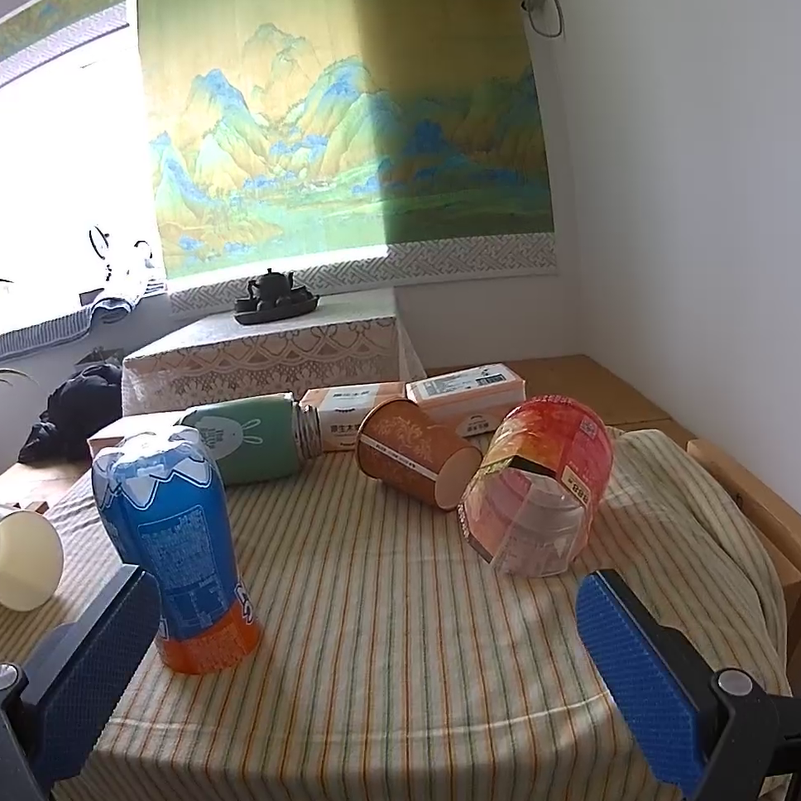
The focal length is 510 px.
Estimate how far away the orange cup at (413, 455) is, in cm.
38.9
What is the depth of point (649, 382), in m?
1.328
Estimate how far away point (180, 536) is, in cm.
22.3
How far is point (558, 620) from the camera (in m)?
0.248
